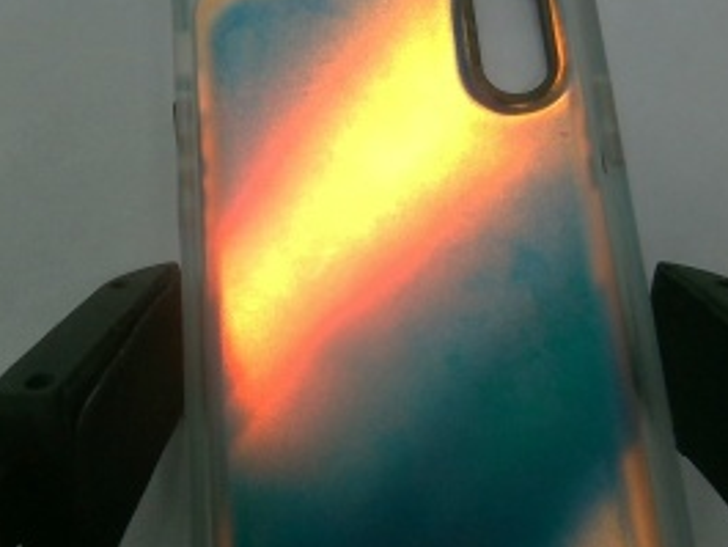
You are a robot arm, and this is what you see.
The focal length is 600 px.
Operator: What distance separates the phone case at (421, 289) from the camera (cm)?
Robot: approx. 9.1 centimeters
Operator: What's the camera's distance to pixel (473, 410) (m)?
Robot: approx. 0.088 meters
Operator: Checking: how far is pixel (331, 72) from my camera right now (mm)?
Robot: approx. 96 millimeters
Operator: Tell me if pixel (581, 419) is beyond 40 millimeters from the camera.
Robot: yep
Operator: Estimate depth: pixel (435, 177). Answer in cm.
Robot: approx. 9.3 centimeters
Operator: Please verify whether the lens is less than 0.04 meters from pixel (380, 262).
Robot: nope
